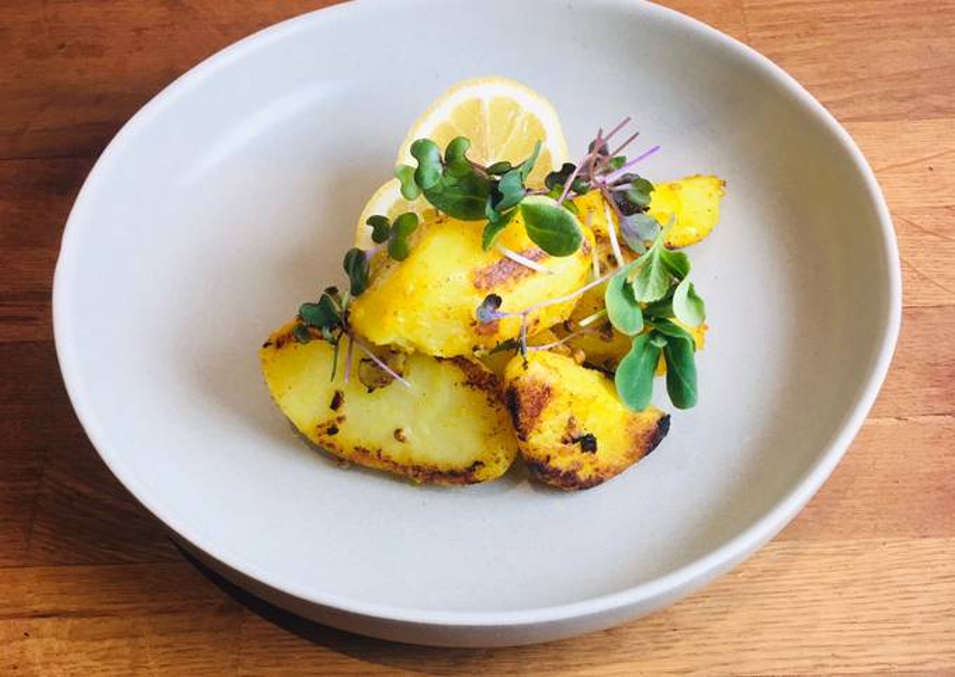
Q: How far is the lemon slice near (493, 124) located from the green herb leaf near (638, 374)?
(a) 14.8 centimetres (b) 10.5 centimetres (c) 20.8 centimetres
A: (b) 10.5 centimetres
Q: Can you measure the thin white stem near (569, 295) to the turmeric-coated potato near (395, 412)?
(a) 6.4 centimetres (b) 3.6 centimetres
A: (a) 6.4 centimetres
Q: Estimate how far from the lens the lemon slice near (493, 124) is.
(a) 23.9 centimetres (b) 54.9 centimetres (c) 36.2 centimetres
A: (b) 54.9 centimetres
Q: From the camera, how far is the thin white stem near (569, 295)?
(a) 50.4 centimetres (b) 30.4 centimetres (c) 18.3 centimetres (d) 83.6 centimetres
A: (a) 50.4 centimetres
